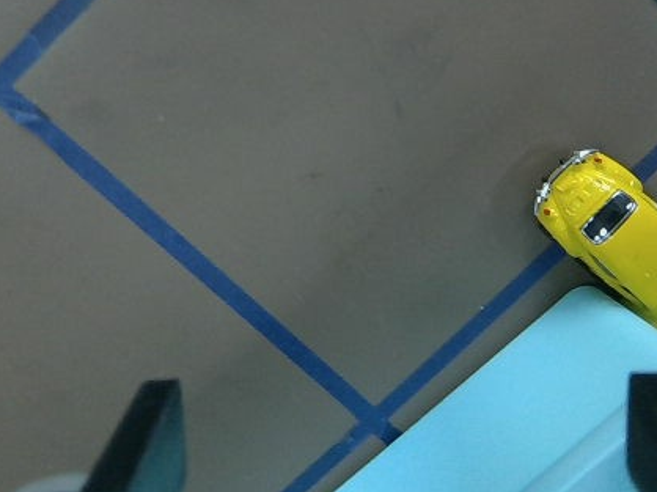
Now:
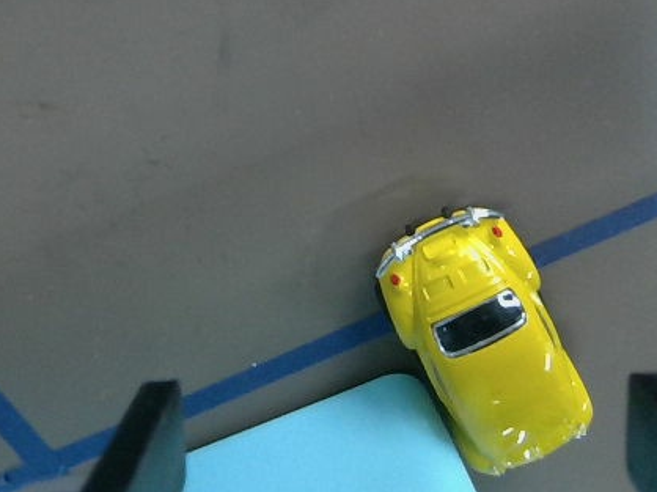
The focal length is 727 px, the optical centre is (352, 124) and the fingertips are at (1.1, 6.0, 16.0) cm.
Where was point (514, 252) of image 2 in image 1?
[616, 170]
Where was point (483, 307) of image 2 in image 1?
[606, 206]
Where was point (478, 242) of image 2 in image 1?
[589, 170]
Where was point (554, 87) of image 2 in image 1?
[597, 62]
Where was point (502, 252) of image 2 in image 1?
[607, 171]
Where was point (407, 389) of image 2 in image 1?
[591, 294]
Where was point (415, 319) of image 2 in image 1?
[569, 231]
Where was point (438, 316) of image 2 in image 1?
[581, 222]
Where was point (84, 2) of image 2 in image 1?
[318, 111]
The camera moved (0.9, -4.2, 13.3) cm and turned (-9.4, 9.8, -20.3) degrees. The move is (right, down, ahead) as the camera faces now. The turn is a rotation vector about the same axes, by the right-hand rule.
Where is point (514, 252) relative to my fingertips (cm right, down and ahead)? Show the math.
Same point in image 1: (616, 170)
Lens distortion: small
Corrected for the turn = (616, 170) rotated by (9.4, -9.8, 20.3) degrees = (473, 117)
Parallax in y = 117 - 252 = -135 px
Pixels from centre = 117 - 124 = -7 px
Depth = (focal length * move down - pixels from centre * move ahead) / parallax = (727 * (-4.2) - (-7) * 13.3) / (-135) = (-3053.4 - (-93.1)) / (-135) = -2960.3 / (-135) = 21.9 cm
Right of the camera = (x - centre x) * depth / focal length = (514 - 352) * 21.9 / 727 = 4.9 cm
Down from the camera = (y - centre y) * depth / focal length = (252 - 124) * 21.9 / 727 = 3.9 cm
Offset = (right, down, depth) - fingertips = (4.9, 3.9, 21.9) - (1.1, 6.0, 16.0) = (3.8, -2.1, 5.9) cm
If I closed now, would that point be between the fingertips? no
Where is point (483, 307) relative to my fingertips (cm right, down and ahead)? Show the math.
Same point in image 1: (606, 206)
Lens distortion: small
Corrected for the turn = (606, 206) rotated by (9.4, -9.8, 20.3) degrees = (452, 145)
Parallax in y = 145 - 307 = -162 px
Pixels from centre = 145 - 124 = 21 px
Depth = (focal length * move down - pixels from centre * move ahead) / parallax = (727 * (-4.2) - 21 * 13.3) / (-162) = (-3053.4 - 279.3) / (-162) = -3332.7 / (-162) = 20.6 cm
Right of the camera = (x - centre x) * depth / focal length = (483 - 352) * 20.6 / 727 = 3.7 cm
Down from the camera = (y - centre y) * depth / focal length = (307 - 124) * 20.6 / 727 = 5.2 cm
Offset = (right, down, depth) - fingertips = (3.7, 5.2, 20.6) - (1.1, 6.0, 16.0) = (2.6, -0.8, 4.6) cm
If I closed now, would that point be between the fingertips? no
